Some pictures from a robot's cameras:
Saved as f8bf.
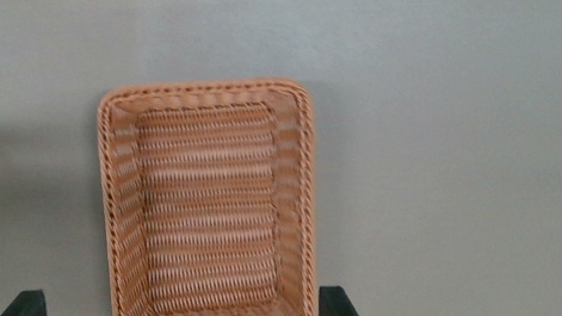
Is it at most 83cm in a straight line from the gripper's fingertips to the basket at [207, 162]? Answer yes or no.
yes

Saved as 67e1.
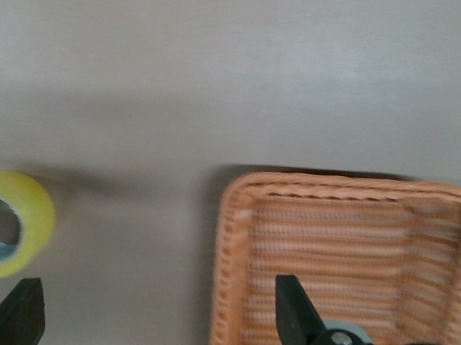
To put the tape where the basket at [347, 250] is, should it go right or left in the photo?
right

